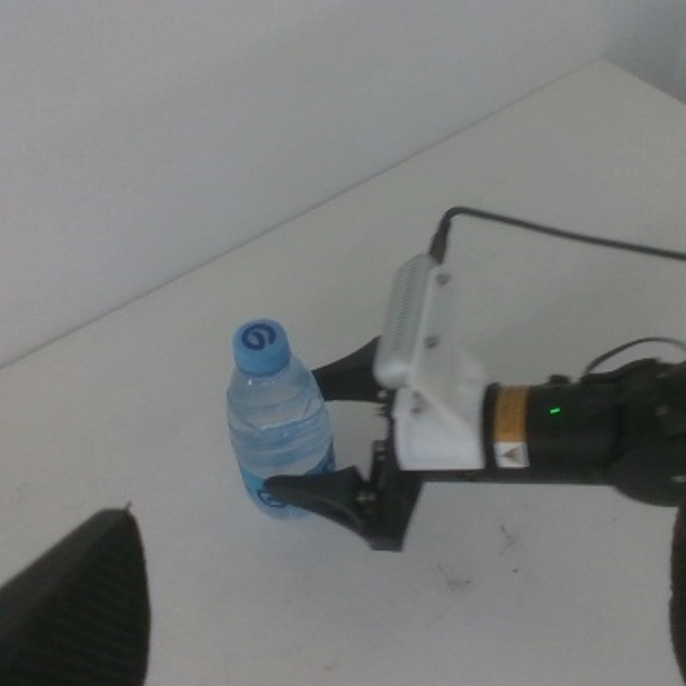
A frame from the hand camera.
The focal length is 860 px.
The horizontal offset in the image from the tool tip to the bottle is 6.5 centimeters to the left.
To be level with the bottle, the gripper must still advance 36.9 centimeters.
